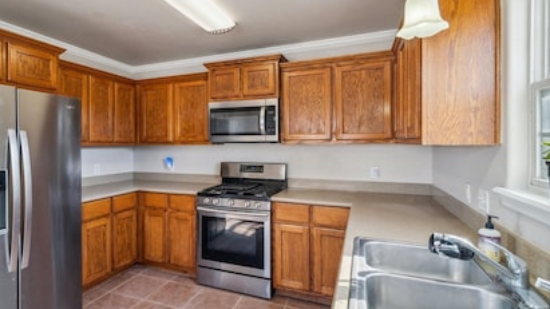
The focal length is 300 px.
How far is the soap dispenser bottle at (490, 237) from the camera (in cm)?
125.8
